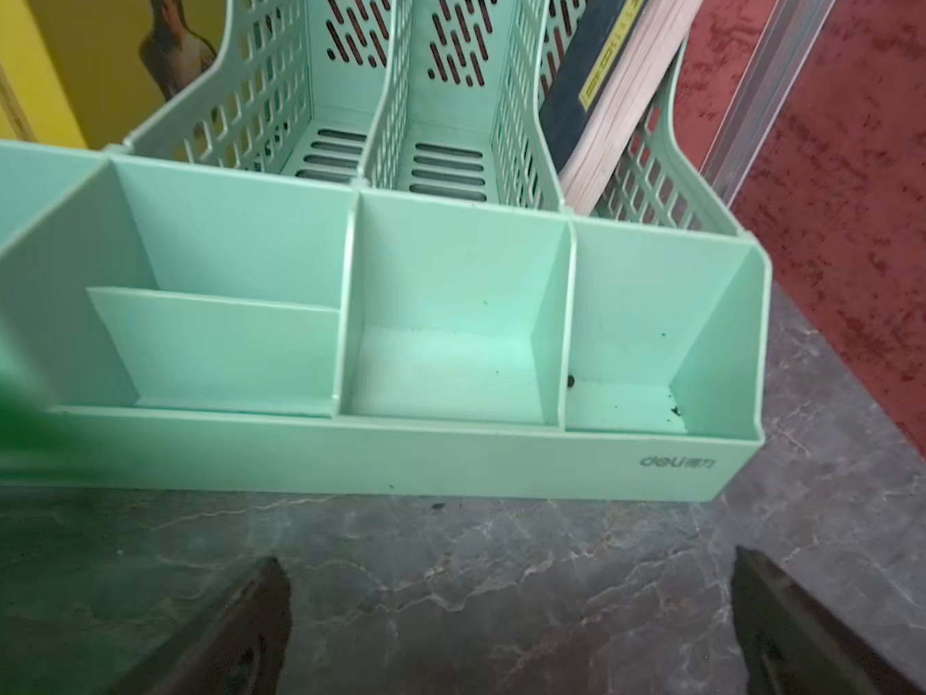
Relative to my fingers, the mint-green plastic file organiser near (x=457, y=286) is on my left.
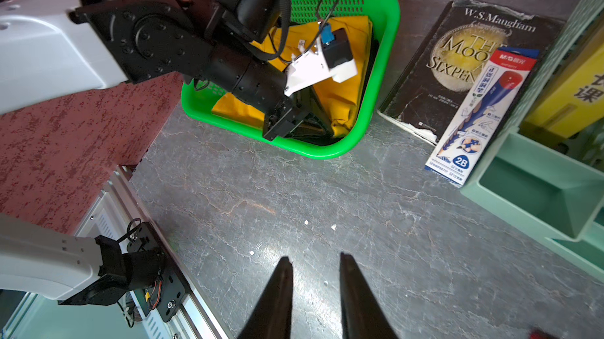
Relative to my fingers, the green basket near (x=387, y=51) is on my right.
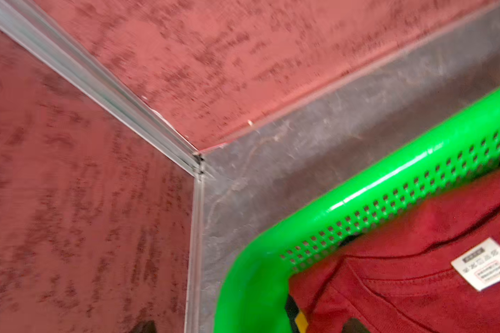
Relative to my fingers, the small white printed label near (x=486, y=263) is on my right.
